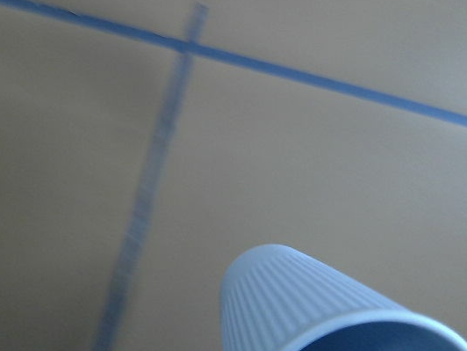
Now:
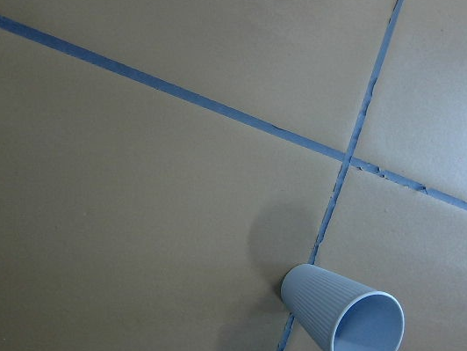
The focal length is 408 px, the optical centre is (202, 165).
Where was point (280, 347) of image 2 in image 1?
out of view
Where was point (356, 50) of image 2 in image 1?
out of view
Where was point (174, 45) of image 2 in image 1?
[413, 53]
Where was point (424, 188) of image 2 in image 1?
out of view
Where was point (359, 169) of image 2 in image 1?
out of view
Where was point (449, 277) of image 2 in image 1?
out of view
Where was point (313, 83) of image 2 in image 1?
out of view
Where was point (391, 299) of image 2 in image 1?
out of view
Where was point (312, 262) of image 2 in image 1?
out of view
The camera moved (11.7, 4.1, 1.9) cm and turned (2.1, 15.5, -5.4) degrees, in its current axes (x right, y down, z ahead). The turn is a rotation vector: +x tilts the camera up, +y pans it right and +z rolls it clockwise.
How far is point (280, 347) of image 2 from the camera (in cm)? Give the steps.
Same point in image 1: out of view, so can't triangulate
Depth ≈ 46.9 cm
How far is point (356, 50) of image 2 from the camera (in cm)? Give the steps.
Same point in image 1: out of view, so can't triangulate
Depth ≈ 45.3 cm
